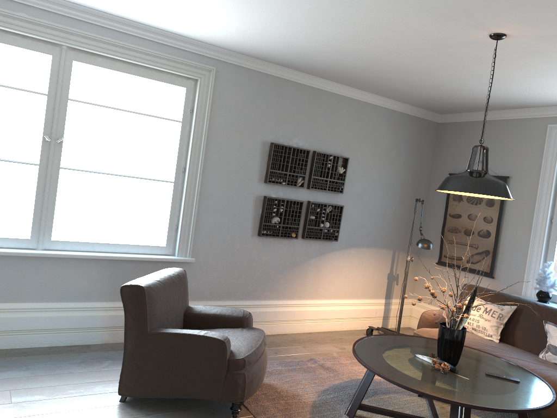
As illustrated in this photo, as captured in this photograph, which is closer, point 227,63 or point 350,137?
point 227,63

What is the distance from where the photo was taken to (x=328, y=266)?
547 cm

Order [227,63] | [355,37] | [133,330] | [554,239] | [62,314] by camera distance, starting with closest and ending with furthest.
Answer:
1. [133,330]
2. [355,37]
3. [62,314]
4. [227,63]
5. [554,239]

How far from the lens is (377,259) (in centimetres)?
585

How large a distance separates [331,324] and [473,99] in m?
2.90

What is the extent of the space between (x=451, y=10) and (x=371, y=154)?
278 centimetres

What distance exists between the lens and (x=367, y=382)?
11.0ft

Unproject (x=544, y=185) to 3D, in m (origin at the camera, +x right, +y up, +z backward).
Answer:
(2.73, 0.21, -4.95)

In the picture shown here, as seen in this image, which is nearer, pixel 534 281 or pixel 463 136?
pixel 534 281

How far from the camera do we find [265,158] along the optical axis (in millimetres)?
4885

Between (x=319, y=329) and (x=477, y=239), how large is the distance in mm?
2080

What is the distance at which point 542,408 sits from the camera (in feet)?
9.06

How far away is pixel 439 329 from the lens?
10.9ft

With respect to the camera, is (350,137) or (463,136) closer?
(350,137)

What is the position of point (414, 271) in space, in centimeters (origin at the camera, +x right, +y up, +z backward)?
(176, -85, -623)

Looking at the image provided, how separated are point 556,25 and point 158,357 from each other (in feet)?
10.5

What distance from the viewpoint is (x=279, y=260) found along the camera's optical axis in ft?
16.7

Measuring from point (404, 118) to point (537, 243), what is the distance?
2.04 meters

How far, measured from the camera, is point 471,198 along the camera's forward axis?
5.63m

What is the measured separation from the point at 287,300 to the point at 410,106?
2.73 m

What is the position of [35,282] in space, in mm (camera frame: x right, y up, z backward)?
(-1953, -612, -3871)

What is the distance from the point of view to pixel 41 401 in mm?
3036

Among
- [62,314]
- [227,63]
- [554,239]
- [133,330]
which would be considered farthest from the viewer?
[554,239]
